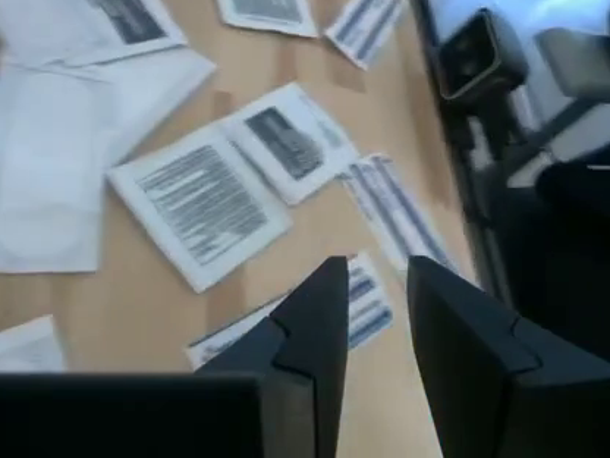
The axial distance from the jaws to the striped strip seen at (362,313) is 8.0 cm.
